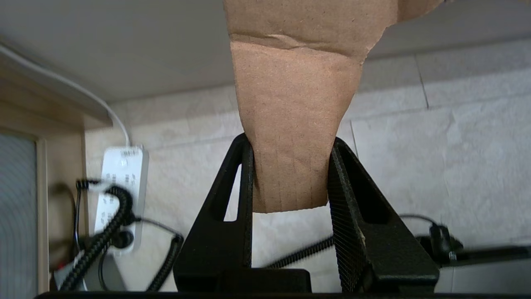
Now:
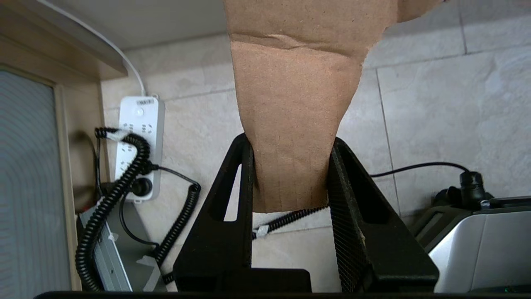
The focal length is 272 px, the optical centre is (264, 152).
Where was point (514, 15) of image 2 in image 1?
[464, 76]
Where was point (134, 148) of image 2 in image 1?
[116, 199]
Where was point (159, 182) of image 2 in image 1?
[140, 234]
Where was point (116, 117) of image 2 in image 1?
[99, 168]
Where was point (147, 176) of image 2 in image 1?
[129, 227]
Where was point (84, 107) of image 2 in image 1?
[66, 159]
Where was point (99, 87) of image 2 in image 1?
[82, 138]
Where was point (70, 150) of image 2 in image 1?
[48, 203]
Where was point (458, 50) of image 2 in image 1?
[421, 104]
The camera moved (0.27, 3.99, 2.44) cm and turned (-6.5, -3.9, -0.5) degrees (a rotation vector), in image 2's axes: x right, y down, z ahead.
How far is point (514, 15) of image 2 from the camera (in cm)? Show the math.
Same point in image 1: (464, 76)
Lens distortion: small
Corrected for the turn = (464, 76) rotated by (6.5, 3.9, 0.5) degrees = (504, 38)
Disparity in y = 38 - 15 = 23 px
Pixels from centre = 38 - 152 = -114 px
Depth = (focal length * move down - pixels from centre * move ahead) / disparity = (272 * 3.99 - (-114) * 2.44) / 23 = (1085.28 - (-278.16)) / 23 = 1363.44 / 23 = 59.3 cm
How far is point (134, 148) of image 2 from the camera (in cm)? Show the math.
Same point in image 1: (116, 199)
Lens distortion: small
Corrected for the turn = (116, 199) rotated by (6.5, 3.9, 0.5) degrees = (141, 166)
Disparity in y = 166 - 148 = 18 px
Pixels from centre = 166 - 152 = 14 px
Depth = (focal length * move down - pixels from centre * move ahead) / disparity = (272 * 3.99 - 14 * 2.44) / 18 = (1085.28 - 34.16) / 18 = 1051.12 / 18 = 58.4 cm
